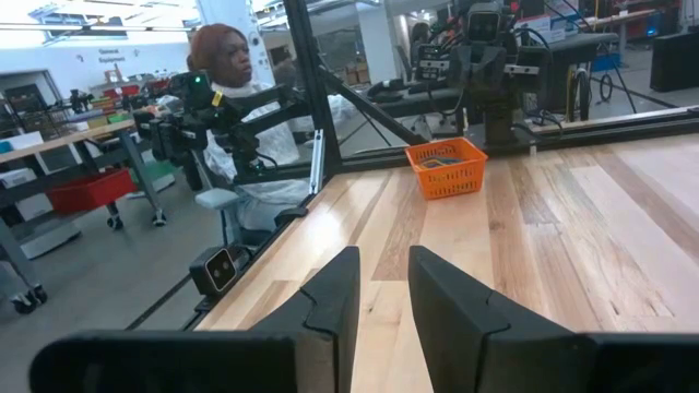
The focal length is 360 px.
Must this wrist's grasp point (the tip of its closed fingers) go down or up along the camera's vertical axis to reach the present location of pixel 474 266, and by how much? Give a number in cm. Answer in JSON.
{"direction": "down", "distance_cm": 5.7}

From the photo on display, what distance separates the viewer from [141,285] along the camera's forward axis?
227.4cm

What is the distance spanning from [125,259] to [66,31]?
2962 mm

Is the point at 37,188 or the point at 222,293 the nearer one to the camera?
the point at 222,293

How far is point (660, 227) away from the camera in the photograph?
1.262 ft

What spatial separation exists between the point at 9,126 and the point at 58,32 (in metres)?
1.90

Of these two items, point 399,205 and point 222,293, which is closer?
point 222,293

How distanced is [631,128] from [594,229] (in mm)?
368

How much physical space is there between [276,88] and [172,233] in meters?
2.70

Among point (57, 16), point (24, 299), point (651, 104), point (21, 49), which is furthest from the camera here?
point (57, 16)

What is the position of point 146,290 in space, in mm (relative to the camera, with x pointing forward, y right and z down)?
(2184, -1270, 568)

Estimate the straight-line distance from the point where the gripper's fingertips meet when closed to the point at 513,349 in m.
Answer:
0.06

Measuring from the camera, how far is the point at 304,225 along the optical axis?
0.59m

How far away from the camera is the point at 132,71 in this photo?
427.5cm

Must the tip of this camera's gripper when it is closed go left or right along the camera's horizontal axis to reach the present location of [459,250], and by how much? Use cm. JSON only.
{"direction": "right", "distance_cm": 12.0}

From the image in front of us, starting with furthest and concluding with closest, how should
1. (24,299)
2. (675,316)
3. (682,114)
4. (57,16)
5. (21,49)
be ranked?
(57,16), (21,49), (24,299), (682,114), (675,316)

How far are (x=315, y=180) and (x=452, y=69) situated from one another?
1.138ft

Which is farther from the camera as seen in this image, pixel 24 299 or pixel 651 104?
pixel 651 104

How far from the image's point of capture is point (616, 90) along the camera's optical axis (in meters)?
3.62

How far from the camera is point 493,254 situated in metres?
0.41

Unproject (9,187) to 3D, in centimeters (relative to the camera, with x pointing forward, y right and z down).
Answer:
(241.5, -235.3, -8.4)

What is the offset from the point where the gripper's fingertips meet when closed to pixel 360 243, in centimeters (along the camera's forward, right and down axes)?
(38.6, 0.2, 4.4)

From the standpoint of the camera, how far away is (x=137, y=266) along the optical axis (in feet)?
8.39

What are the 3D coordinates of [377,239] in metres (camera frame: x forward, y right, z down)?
(0.498, 0.036, 0.056)

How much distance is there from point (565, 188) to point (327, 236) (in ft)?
1.17

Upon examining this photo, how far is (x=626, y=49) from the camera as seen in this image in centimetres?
405.6

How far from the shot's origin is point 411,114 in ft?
4.15
